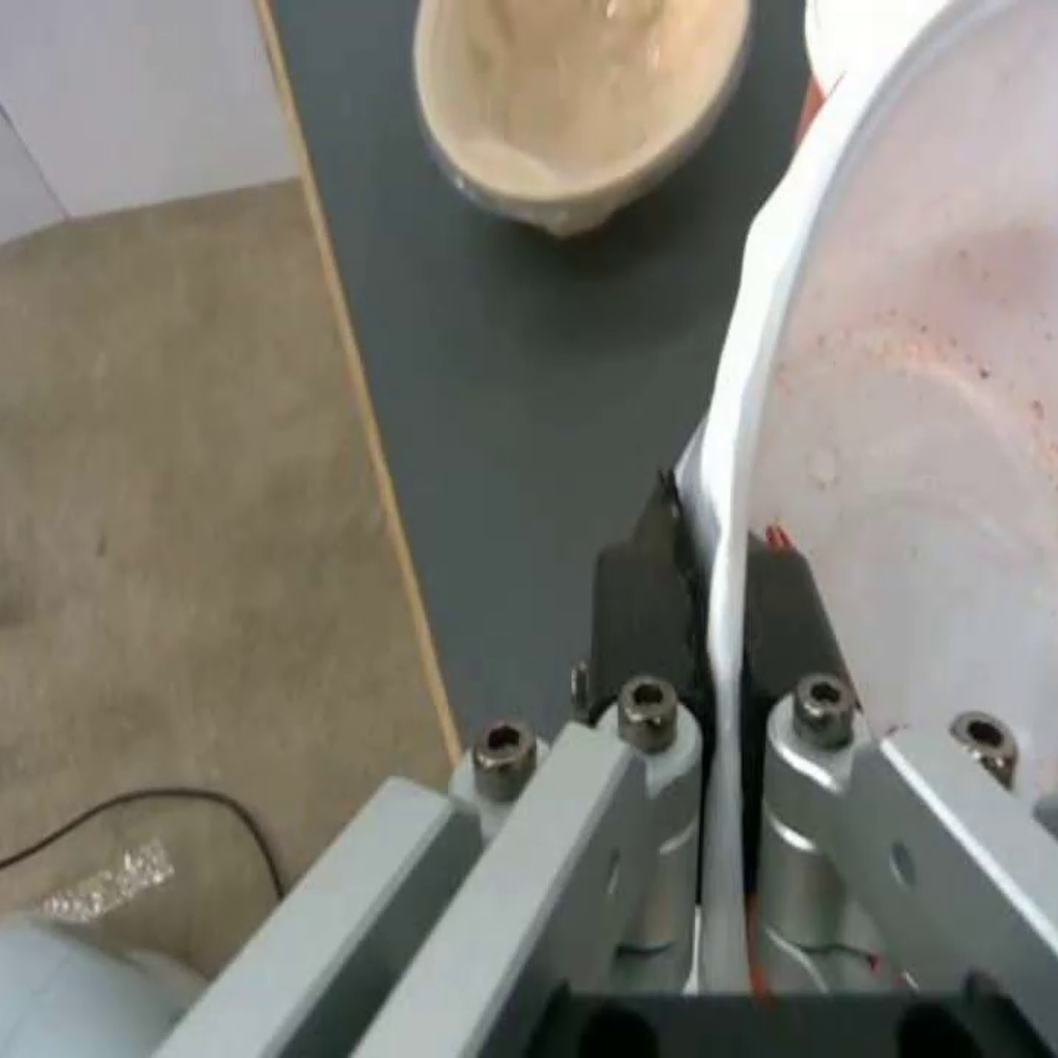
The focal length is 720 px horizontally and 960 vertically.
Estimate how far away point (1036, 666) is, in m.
0.192
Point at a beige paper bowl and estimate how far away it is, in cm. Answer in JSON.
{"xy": [563, 105], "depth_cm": 39.3}
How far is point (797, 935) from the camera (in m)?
0.098
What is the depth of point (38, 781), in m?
0.944
